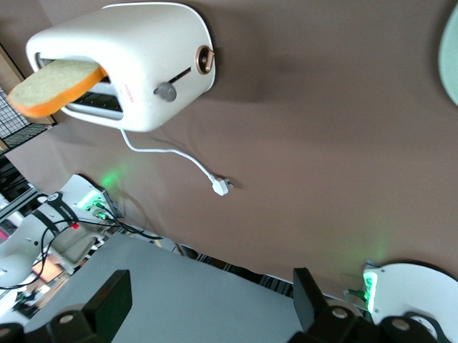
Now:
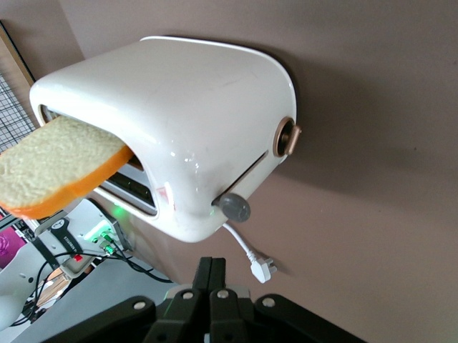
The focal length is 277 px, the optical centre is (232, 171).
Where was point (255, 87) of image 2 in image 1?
[176, 24]
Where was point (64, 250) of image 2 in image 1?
[62, 218]
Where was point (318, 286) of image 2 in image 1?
[263, 190]
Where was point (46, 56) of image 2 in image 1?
[24, 40]
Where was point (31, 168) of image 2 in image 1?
[37, 89]
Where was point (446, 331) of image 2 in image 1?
[344, 194]
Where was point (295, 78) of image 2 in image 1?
[208, 20]
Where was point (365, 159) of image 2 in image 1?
[263, 71]
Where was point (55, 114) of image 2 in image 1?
[46, 61]
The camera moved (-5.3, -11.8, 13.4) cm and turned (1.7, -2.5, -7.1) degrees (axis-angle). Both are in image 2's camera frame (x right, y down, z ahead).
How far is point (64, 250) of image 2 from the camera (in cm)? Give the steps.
Same point in image 1: (62, 218)
Lens distortion: small
Corrected for the turn = (62, 218) rotated by (-1.7, 2.5, 7.1) degrees = (73, 205)
Disparity in y = 205 - 250 = -45 px
Pixels from centre = 205 - 171 = 34 px
Depth = (focal length * move down - pixels from centre * move ahead) / disparity = (277 * (-11.8) - 34 * 13.4) / (-45) = (-3268.6 - 455.6) / (-45) = -3724.2 / (-45) = 82.8 cm
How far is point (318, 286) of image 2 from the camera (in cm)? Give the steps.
Same point in image 1: (263, 190)
Lens distortion: small
Corrected for the turn = (263, 190) rotated by (-1.7, 2.5, 7.1) degrees = (272, 203)
Disparity in y = 203 - 286 = -83 px
Pixels from centre = 203 - 171 = 32 px
Depth = (focal length * move down - pixels from centre * move ahead) / disparity = (277 * (-11.8) - 32 * 13.4) / (-83) = (-3268.6 - 428.8) / (-83) = -3697.4 / (-83) = 44.5 cm
